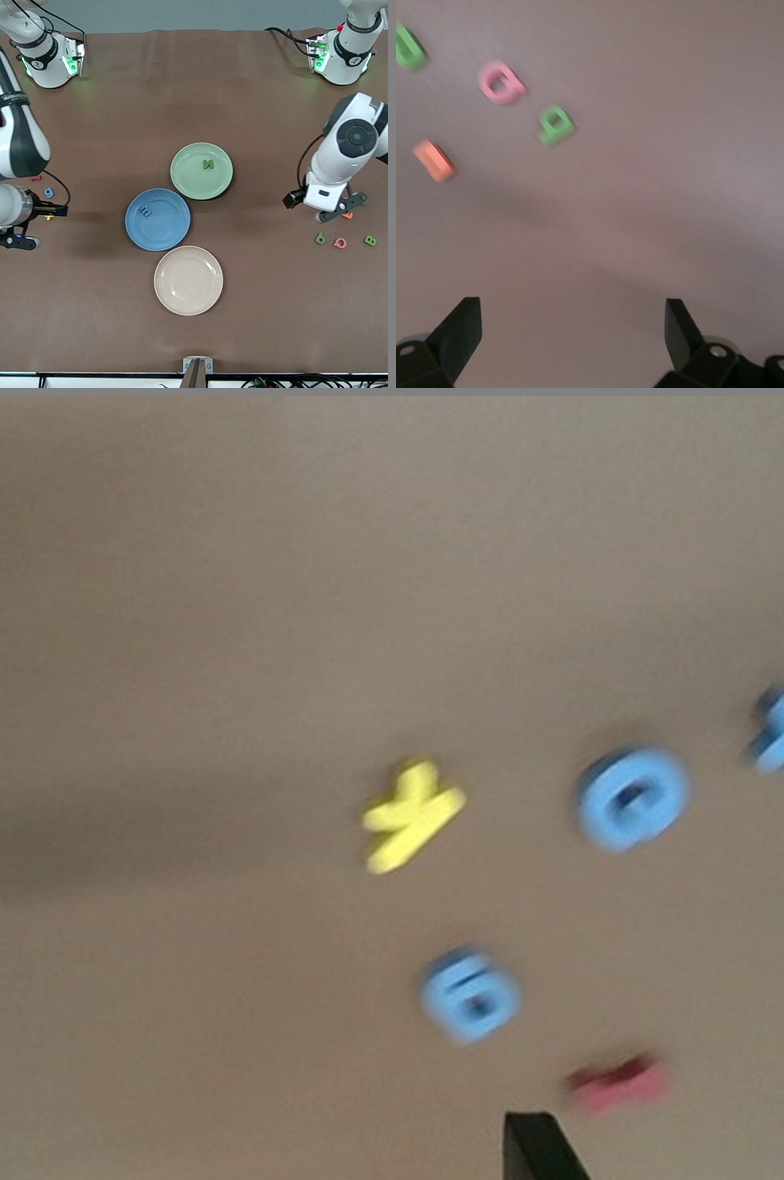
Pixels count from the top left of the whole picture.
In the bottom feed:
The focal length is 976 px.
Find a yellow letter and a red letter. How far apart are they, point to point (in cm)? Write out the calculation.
Yellow letter: pixel (410, 816), depth ≈ 30.8 cm
Red letter: pixel (619, 1080), depth ≈ 36.1 cm
Gap across the image ≈ 13.2 cm
Depth gap = 36.1 - 30.8 = 5.3 cm
Total distance = sqrt(gap across the image^2 + depth gap^2) = sqrt(13.2^2 + 5.3^2) = 14.2 cm
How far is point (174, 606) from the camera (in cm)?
28.4
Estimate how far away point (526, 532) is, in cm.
28.4
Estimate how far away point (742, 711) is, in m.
0.31
